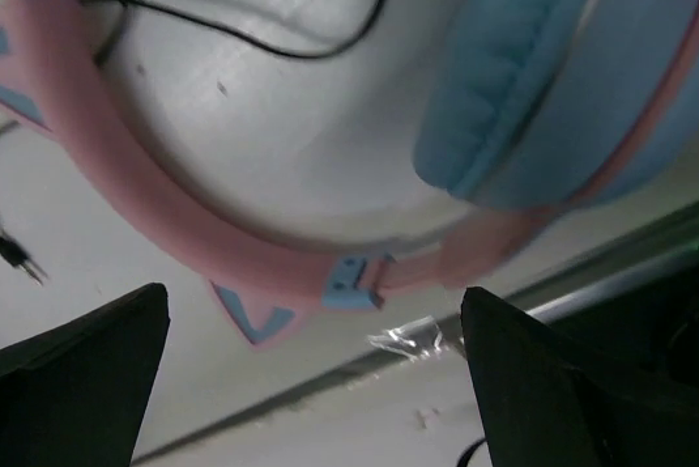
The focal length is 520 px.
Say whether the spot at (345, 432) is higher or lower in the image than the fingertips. lower
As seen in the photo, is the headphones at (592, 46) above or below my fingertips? above
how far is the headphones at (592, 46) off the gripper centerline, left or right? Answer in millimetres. right by 54
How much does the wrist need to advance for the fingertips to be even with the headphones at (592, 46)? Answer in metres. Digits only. 0.006
